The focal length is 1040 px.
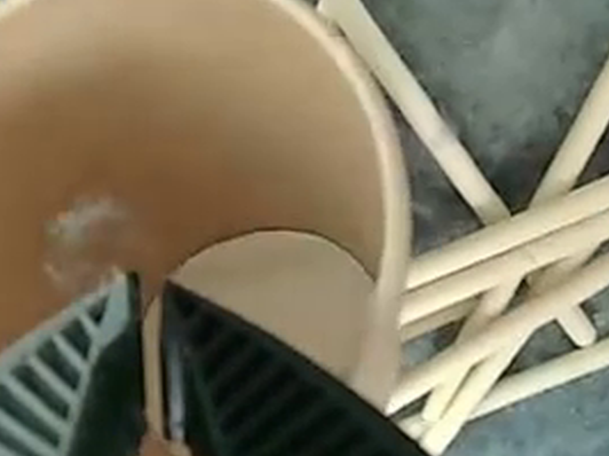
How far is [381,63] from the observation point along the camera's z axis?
0.621 ft

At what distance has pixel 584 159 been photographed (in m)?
0.202

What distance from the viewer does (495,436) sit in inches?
9.76

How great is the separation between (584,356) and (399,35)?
3.55 inches

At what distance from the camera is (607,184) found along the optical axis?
20.4 cm

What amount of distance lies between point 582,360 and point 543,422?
0.77 inches

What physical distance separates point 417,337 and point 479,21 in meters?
0.071

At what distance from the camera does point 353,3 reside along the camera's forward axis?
18.2 centimetres

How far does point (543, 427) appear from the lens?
0.811 feet

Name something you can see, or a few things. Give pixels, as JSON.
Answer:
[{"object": "paper cup", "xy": [95, 127]}]

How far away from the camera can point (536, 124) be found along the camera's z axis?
0.201 m

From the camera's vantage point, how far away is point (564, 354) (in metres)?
0.234

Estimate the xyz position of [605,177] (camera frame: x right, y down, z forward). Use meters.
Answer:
(0.058, -0.010, 0.206)

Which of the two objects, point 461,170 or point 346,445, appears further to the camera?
point 461,170

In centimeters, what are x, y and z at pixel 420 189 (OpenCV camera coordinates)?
(2.3, -0.8, 20.6)
